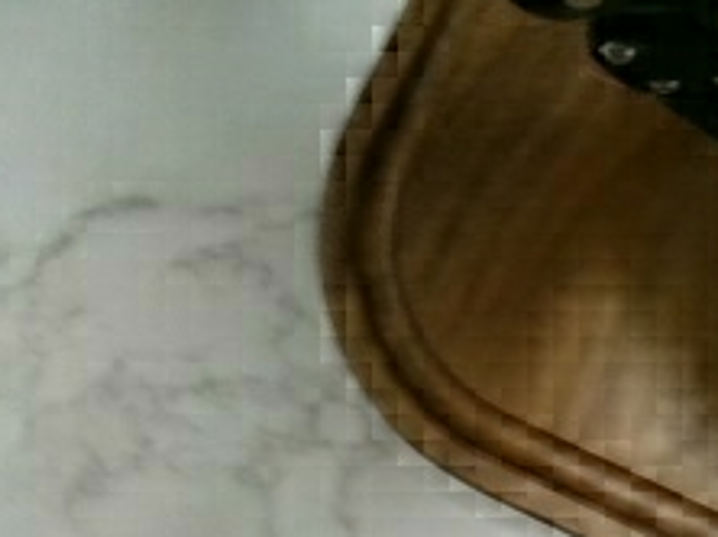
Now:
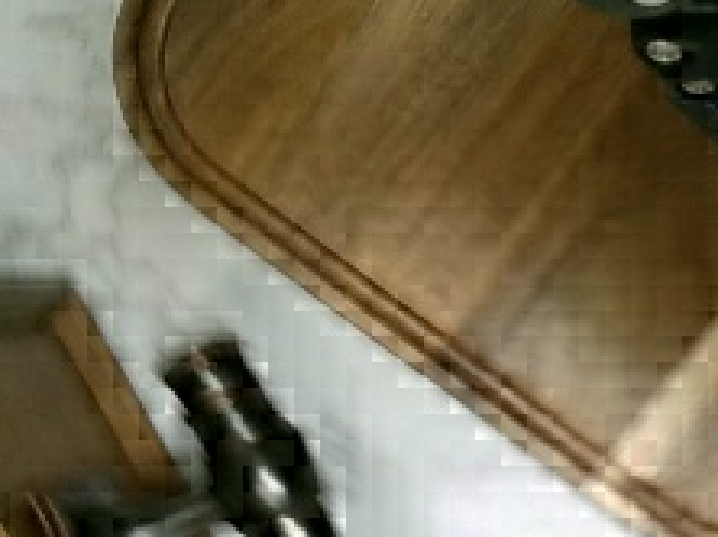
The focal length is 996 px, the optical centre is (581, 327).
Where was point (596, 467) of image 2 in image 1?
out of view
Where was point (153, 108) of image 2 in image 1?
[392, 350]
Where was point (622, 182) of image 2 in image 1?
out of view
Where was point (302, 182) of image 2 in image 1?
[650, 412]
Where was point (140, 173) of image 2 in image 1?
[379, 461]
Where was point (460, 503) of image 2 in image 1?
out of view
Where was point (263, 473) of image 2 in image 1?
out of view
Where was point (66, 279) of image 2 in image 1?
out of view
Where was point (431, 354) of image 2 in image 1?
out of view
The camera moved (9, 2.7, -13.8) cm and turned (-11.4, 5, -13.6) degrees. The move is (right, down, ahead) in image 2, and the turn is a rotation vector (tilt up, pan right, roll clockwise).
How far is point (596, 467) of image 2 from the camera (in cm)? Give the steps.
Same point in image 1: out of view, so can't triangulate
Estimated depth ≈ 35.4 cm
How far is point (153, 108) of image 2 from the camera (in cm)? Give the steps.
Same point in image 1: (392, 350)
Lens distortion: small
With the camera's turn undone = (392, 350) rotated by (11.4, -5, 13.6) degrees = (320, 92)
Disparity in x = 320 - 153 = 167 px
Pixels from centre = 320 - 581 = -261 px
Depth = (focal length * move right - pixels from centre * move ahead) / disparity = (996 * 9 - (-261) * (-13.8)) / 167 = (8964 - 3601.8) / 167 = 5362.2 / 167 = 32.1 cm
